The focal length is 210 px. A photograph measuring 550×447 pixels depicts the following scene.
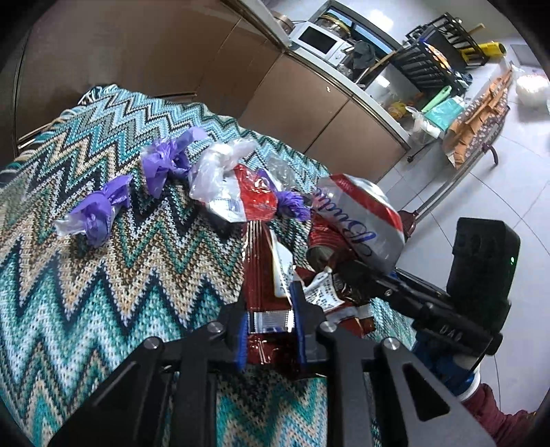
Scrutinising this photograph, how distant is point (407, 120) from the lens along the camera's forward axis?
1.108 metres

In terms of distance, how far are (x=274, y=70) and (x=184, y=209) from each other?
1.136 m

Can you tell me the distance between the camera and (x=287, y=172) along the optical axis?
0.339 m

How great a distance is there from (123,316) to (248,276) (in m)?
0.092

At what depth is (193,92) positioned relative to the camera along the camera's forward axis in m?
0.537

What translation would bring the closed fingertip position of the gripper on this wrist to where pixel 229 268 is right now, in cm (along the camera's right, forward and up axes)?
(-3.7, 5.3, 0.2)

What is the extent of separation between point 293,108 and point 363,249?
44.63 inches

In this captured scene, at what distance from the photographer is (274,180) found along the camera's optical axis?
28.0 centimetres

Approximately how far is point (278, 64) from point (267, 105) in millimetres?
263

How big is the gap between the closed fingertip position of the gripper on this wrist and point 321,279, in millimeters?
34

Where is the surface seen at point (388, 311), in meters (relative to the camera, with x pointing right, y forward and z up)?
(0.190, 0.288, -0.130)

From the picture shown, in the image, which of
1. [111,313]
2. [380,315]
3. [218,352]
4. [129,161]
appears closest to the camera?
[218,352]

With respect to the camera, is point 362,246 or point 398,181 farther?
point 398,181

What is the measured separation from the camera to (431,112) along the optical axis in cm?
68.5

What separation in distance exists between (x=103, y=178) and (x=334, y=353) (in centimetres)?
22.6

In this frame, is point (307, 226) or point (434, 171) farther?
point (434, 171)

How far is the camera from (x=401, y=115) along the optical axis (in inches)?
44.94

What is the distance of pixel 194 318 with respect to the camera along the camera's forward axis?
0.137 m

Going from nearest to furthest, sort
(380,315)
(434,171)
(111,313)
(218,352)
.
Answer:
(218,352), (111,313), (380,315), (434,171)

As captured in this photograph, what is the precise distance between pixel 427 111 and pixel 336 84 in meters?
0.506

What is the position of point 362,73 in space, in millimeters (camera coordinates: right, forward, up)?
(643, 1092, 1127)

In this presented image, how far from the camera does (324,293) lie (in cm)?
13.6

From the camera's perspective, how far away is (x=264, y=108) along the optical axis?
106.5 centimetres

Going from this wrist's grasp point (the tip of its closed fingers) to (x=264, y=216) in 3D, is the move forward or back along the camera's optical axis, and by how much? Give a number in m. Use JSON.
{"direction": "forward", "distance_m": 0.088}

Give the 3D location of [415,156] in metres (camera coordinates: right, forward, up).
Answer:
(0.765, 0.889, 0.399)

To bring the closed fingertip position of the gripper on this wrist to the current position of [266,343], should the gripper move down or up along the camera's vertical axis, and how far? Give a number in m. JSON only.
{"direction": "down", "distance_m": 0.018}
